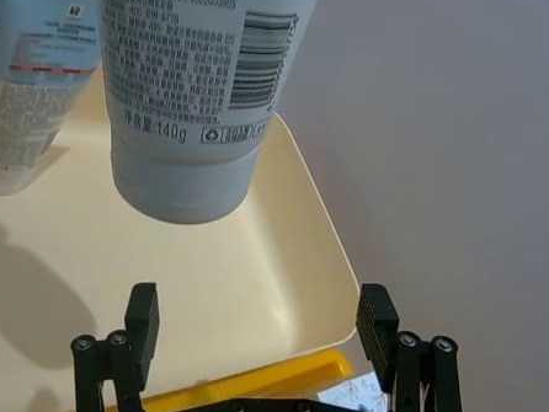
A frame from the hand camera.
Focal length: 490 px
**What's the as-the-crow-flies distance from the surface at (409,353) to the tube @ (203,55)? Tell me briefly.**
Somewhere around 10.4 cm.

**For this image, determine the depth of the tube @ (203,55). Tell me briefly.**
Approximately 11.1 cm.

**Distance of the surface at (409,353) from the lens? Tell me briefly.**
14.9 cm or so.

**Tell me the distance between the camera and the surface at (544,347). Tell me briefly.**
The camera is 32.9 cm from the surface at (544,347).

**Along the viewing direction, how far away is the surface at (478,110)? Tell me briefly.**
About 36.8 cm.

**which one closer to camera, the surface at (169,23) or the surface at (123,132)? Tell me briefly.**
The surface at (169,23), I think.

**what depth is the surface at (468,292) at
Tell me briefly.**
36.7 cm or so.

